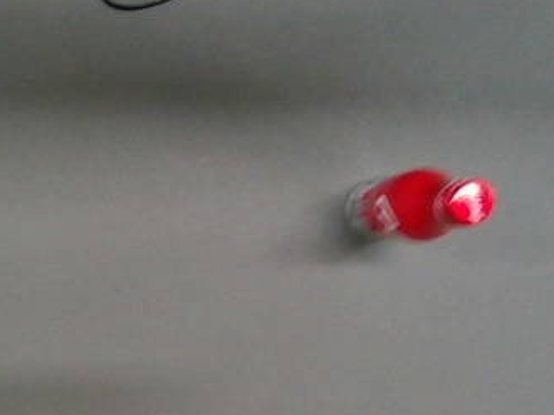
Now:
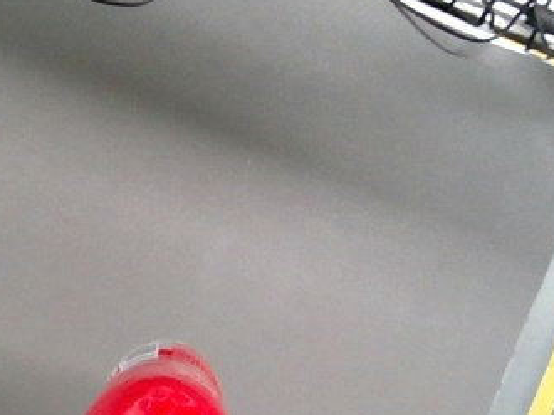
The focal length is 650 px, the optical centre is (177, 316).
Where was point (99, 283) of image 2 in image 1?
[241, 316]
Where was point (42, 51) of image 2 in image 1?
[93, 88]
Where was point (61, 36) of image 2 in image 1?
[107, 63]
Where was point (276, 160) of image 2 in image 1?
[389, 111]
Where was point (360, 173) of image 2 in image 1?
[490, 90]
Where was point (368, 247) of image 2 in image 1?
[525, 170]
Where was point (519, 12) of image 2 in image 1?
out of view
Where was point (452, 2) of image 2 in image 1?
out of view
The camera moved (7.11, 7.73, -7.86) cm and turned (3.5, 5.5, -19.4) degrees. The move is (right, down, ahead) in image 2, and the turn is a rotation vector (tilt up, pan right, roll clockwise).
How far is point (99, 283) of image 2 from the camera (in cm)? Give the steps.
In image 1: (241, 316)
Lens distortion: small
Corrected for the turn = (241, 316) rotated by (-3.5, -5.5, 19.4) degrees = (169, 366)
Shift in y = 366 - 283 = 83 px
Pixels from centre = 366 - 316 = 50 px
Depth = (focal length * move down - pixels from centre * move ahead) / shift = (650 * 7.73 - 50 * (-7.86)) / 83 = (5024.5 - (-393)) / 83 = 5417.5 / 83 = 65.3 cm
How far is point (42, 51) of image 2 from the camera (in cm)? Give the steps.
In image 1: (93, 88)
Lens distortion: small
Corrected for the turn = (93, 88) rotated by (-3.5, -5.5, 19.4) degrees = (106, 104)
Shift in x = 106 - 42 = 64 px
Pixels from centre = 106 - 177 = -71 px
Depth = (focal length * move right - pixels from centre * move ahead) / shift = (650 * 7.11 - (-71) * (-7.86)) / 64 = (4621.5 - 558.06) / 64 = 4063.44 / 64 = 63.5 cm
